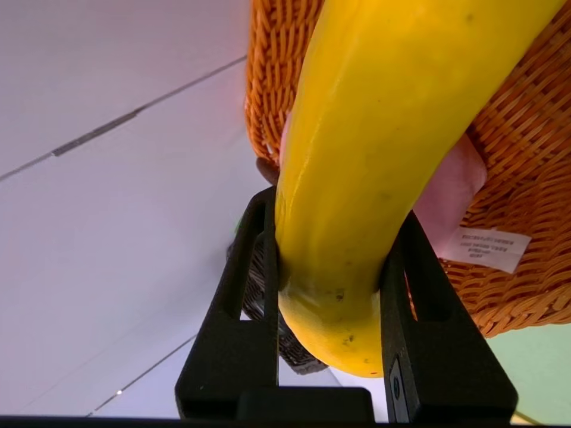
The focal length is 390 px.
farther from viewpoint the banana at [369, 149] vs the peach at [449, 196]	the peach
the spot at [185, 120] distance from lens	24 centimeters
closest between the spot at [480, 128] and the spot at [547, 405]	the spot at [480, 128]
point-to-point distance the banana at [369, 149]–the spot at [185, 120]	19 centimeters
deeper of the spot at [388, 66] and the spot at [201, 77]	the spot at [201, 77]
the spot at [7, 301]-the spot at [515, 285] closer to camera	the spot at [515, 285]
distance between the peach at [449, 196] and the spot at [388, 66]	15 centimeters
